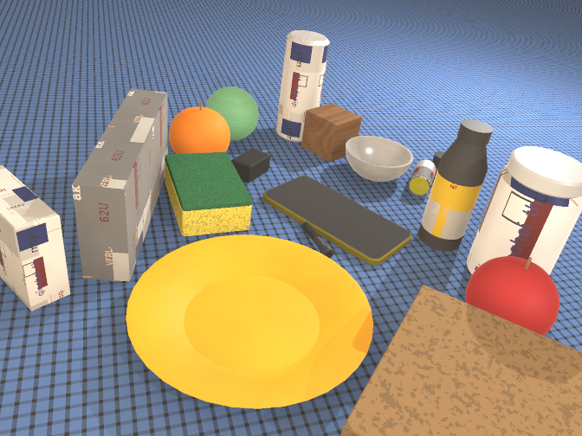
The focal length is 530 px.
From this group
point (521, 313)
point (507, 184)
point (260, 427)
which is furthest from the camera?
point (507, 184)

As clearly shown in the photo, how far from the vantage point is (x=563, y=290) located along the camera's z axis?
0.50 metres

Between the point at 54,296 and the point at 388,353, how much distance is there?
253 millimetres

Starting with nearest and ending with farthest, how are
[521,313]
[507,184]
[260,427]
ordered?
[260,427] → [521,313] → [507,184]

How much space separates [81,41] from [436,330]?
0.82m

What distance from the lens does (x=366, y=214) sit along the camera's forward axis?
558 mm

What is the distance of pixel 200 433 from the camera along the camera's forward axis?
0.34m

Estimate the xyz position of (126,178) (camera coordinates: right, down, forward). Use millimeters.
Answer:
(-122, -29, 404)

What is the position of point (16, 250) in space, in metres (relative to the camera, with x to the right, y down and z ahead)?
(-0.189, 0.022, 0.378)

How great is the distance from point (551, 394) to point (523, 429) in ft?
0.13

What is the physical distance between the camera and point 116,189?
0.39m

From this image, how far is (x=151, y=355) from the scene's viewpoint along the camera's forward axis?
361 mm

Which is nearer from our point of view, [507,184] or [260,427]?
[260,427]

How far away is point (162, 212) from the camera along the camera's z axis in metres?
0.53

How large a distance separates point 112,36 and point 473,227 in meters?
0.73

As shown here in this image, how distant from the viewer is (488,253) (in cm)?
47.2

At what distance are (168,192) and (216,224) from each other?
82 mm

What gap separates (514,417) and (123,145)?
353 mm

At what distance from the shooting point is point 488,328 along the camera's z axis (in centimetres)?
37.0

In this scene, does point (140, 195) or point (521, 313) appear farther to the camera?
point (140, 195)

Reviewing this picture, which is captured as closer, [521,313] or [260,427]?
[260,427]

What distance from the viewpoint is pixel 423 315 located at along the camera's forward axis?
14.72 inches

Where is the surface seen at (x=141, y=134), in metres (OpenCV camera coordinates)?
(-0.129, -0.072, 0.467)
